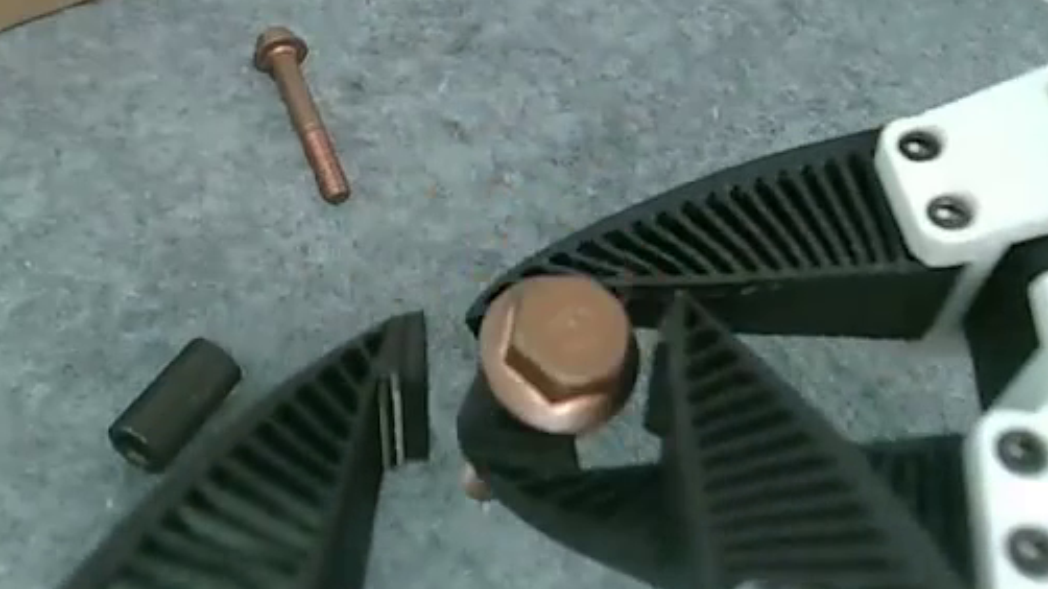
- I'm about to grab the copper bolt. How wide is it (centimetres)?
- Roughly 2.1 cm.
